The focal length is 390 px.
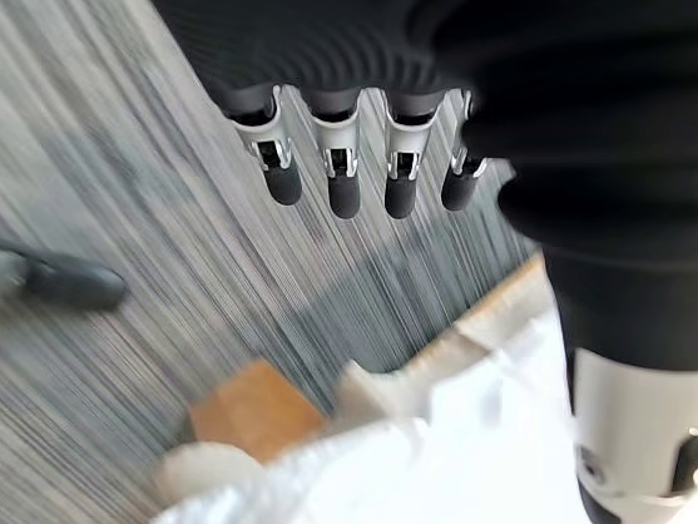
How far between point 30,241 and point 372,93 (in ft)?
1.742

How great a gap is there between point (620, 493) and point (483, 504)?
0.213m

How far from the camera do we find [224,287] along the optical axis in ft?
2.038

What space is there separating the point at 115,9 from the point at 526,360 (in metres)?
0.633

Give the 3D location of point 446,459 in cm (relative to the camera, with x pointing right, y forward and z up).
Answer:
(7.1, 27.4, -14.3)

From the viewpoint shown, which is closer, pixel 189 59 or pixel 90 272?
pixel 189 59

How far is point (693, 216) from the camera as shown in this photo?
0.045 m

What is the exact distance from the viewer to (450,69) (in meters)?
0.063

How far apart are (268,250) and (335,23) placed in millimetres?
591

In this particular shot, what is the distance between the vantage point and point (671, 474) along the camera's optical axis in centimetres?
6.1

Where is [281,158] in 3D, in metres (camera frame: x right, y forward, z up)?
(-0.025, 0.153, 0.039)

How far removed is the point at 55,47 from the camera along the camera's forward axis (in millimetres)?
508

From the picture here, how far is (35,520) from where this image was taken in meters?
0.555

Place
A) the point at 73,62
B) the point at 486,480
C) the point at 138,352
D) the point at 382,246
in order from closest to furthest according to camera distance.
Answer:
the point at 486,480 → the point at 73,62 → the point at 138,352 → the point at 382,246

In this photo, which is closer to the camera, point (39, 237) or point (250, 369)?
point (39, 237)

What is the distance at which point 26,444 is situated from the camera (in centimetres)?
54.1

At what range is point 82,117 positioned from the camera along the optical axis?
527 millimetres

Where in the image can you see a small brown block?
[256, 409]
